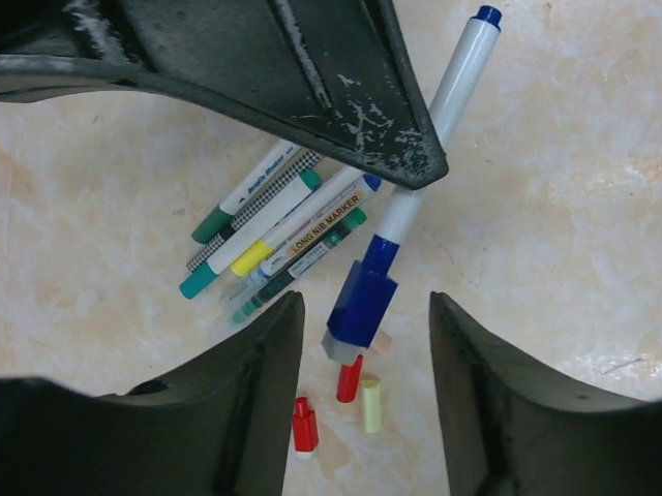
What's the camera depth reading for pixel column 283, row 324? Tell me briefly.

About 114 millimetres.

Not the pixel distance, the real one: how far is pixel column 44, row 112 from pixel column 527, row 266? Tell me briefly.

348 millimetres or so.

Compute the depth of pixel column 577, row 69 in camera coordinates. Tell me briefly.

Roughly 216 millimetres.

